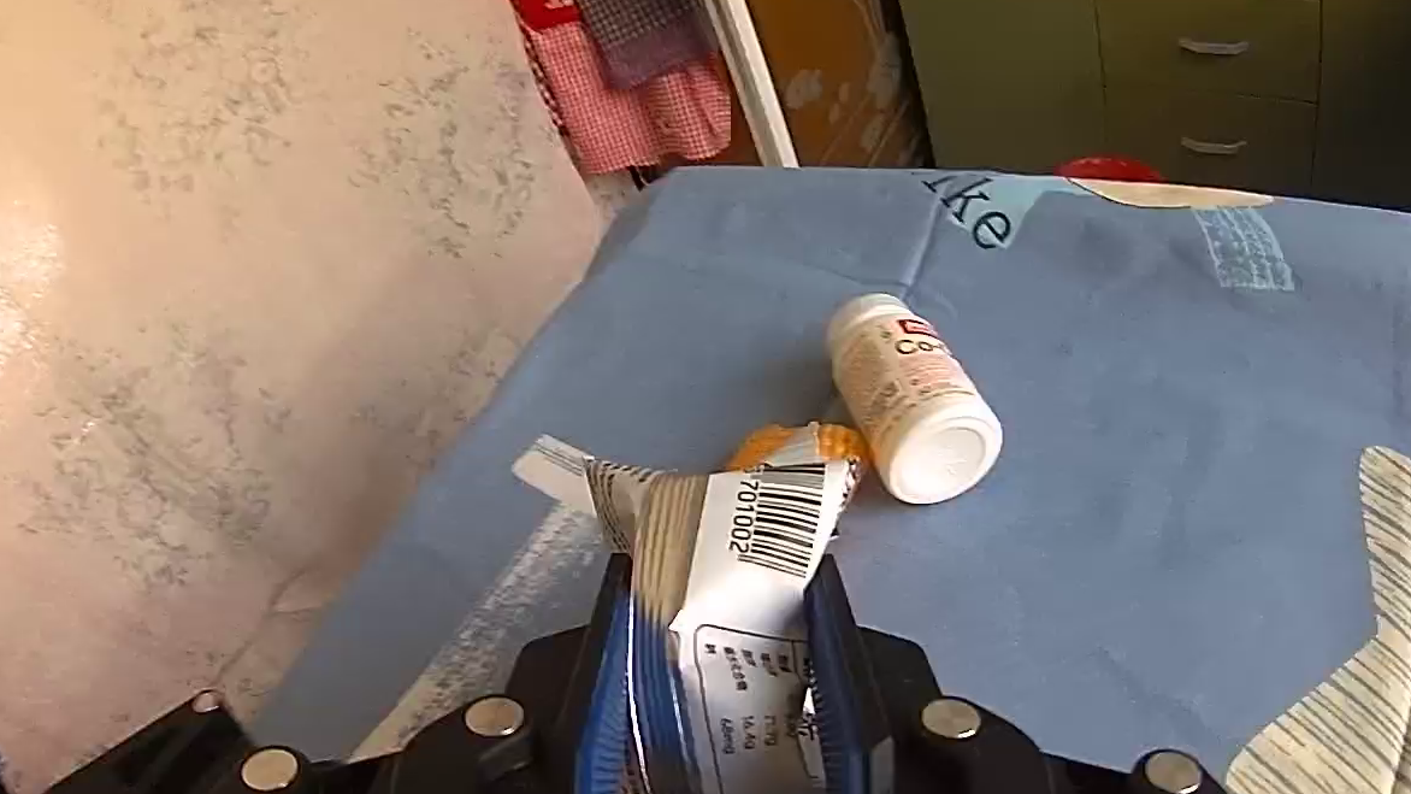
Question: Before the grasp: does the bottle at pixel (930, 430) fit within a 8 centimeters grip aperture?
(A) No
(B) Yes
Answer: B

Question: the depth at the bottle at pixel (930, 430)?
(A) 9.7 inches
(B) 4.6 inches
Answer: A

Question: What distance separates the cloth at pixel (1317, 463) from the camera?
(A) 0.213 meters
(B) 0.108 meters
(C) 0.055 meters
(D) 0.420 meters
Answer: A

